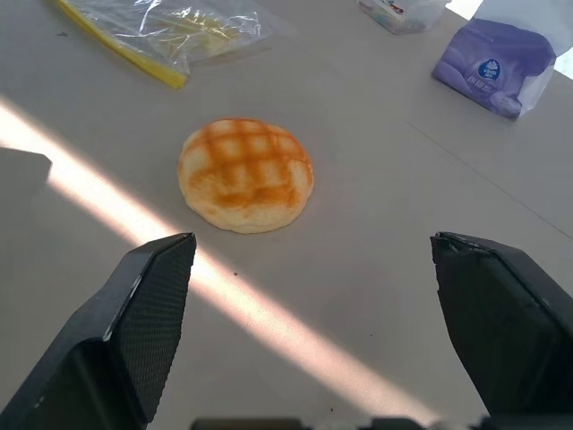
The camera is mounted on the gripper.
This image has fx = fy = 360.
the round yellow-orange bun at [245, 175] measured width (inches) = 4
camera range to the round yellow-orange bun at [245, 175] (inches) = 9
